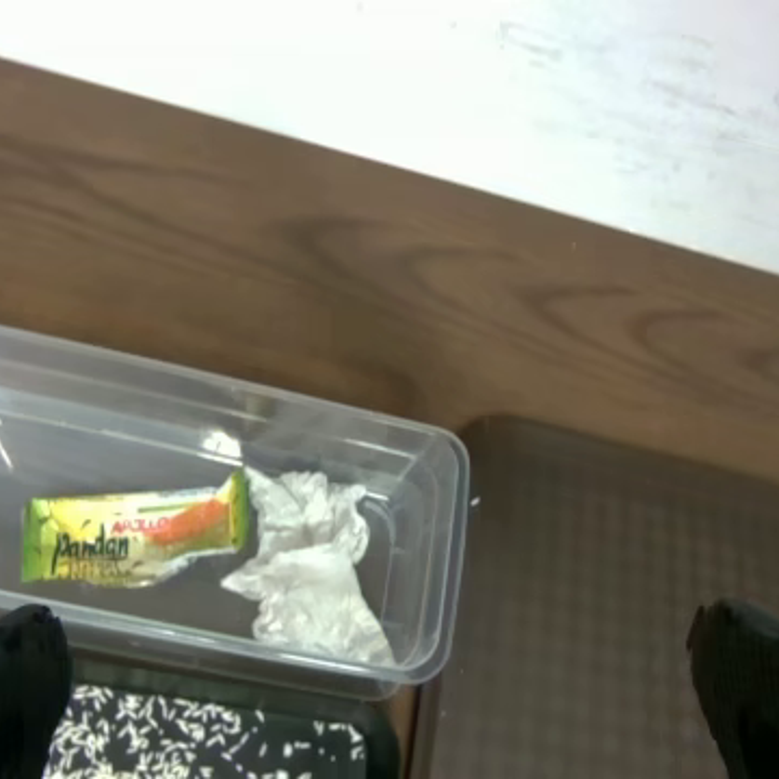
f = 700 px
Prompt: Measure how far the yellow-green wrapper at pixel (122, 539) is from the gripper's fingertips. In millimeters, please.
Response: 356 mm

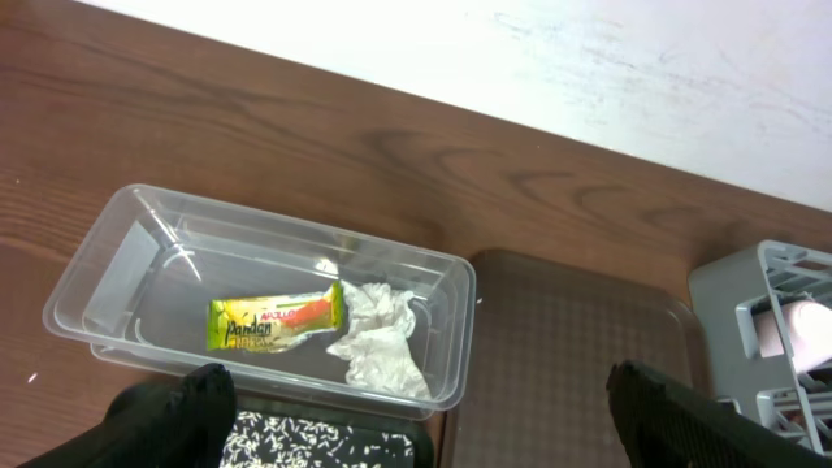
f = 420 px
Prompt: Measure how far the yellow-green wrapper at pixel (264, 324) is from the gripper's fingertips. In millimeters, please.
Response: 356 mm

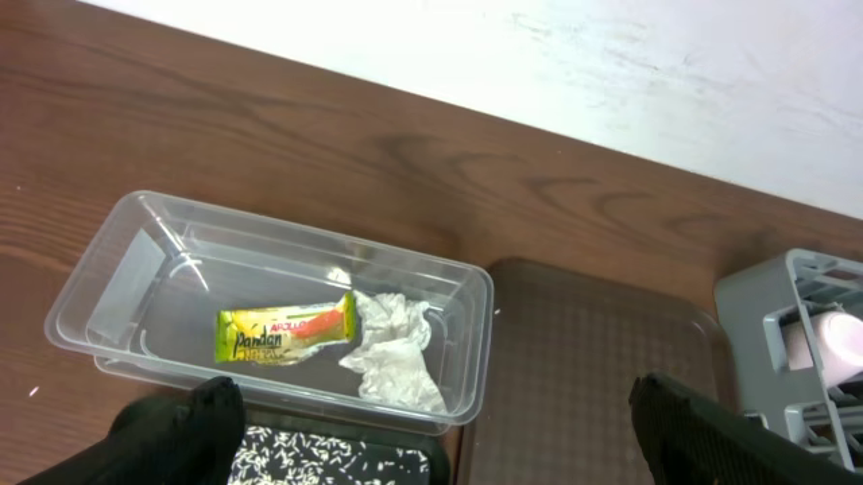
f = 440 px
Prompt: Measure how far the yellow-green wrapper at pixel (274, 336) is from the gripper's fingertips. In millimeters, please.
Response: 357 mm

